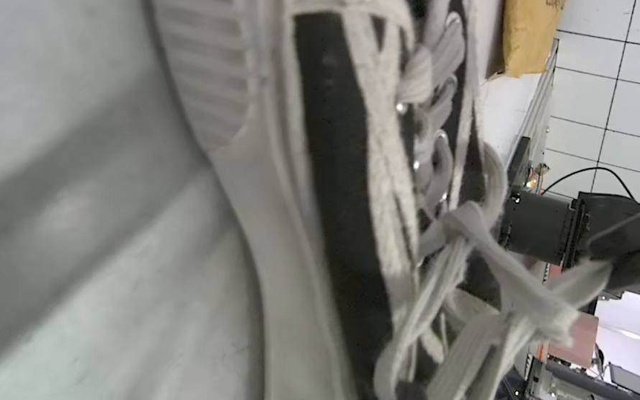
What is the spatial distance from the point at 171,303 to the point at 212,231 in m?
0.017

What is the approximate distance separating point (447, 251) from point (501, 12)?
0.855 ft

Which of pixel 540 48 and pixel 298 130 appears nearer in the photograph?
pixel 298 130

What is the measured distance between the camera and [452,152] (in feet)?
0.436

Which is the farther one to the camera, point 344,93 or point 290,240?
point 290,240

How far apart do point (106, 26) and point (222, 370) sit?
0.090 meters

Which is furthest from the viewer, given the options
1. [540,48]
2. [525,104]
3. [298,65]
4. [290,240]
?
[525,104]

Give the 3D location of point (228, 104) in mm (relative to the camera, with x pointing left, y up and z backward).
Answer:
(15, 16, -84)

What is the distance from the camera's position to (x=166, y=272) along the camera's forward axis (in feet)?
0.360

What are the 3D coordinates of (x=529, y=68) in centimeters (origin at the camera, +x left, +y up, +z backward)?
(-17.2, 10.0, -37.3)

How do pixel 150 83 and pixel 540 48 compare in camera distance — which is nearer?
pixel 150 83

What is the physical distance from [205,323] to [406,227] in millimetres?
59

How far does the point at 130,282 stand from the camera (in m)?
0.102

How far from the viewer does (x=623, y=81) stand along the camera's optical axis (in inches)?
24.05

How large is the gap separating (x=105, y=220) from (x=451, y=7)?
0.295 ft

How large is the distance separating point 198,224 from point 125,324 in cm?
2.3

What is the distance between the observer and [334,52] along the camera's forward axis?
0.243ft

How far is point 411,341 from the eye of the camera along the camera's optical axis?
9.9cm

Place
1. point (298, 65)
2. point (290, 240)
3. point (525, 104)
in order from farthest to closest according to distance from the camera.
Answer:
point (525, 104)
point (290, 240)
point (298, 65)

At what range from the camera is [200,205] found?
0.368 ft

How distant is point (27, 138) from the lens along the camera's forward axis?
7.4 cm

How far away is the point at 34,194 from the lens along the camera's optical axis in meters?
0.078

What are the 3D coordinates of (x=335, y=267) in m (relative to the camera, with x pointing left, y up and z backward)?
(-0.004, -0.011, -0.094)
